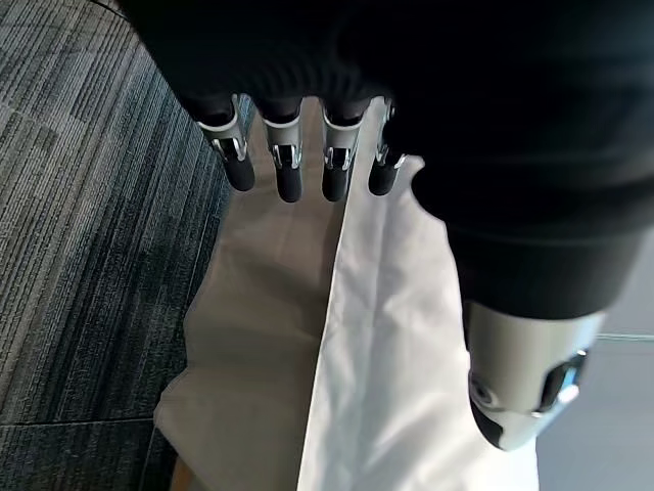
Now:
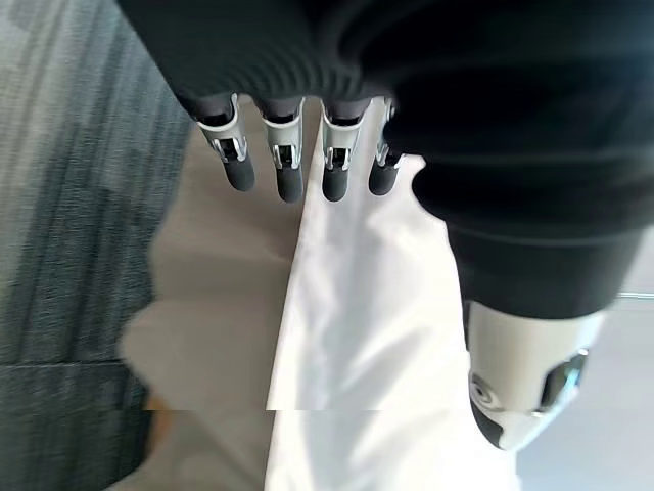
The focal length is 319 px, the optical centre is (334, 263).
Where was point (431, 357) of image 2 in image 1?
[447, 440]
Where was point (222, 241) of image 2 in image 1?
[252, 314]
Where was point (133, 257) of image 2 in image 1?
[163, 313]
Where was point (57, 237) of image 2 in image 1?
[97, 300]
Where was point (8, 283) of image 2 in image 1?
[50, 344]
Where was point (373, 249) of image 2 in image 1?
[390, 332]
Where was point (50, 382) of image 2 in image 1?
[79, 440]
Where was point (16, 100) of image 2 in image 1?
[71, 179]
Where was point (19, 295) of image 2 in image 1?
[59, 355]
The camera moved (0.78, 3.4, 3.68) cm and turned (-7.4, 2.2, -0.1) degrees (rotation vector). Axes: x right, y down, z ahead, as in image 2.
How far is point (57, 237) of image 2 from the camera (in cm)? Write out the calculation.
Same point in image 1: (97, 300)
Lens distortion: small
Corrected for the turn = (97, 300) rotated by (7.4, -2.2, 0.1) degrees = (79, 259)
Shift in x = 79 - 57 = 22 px
Pixels from centre = 79 - 334 = -255 px
Depth = (focal length * move right - pixels from centre * move ahead) / shift = (319 * 0.78 - (-255) * 3.68) / 22 = (248.82 - (-938.4)) / 22 = 1187.22 / 22 = 54.0 cm
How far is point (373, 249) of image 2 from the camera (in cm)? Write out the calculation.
Same point in image 1: (390, 332)
Lens distortion: small
Corrected for the turn = (390, 332) rotated by (7.4, -2.2, 0.1) degrees = (376, 290)
Shift in y = 290 - 249 = 41 px
Pixels from centre = 290 - 263 = 27 px
Depth = (focal length * move down - pixels from centre * move ahead) / shift = (319 * 3.4 - 27 * 3.68) / 41 = (1084.6 - 99.36) / 41 = 985.24 / 41 = 24.0 cm
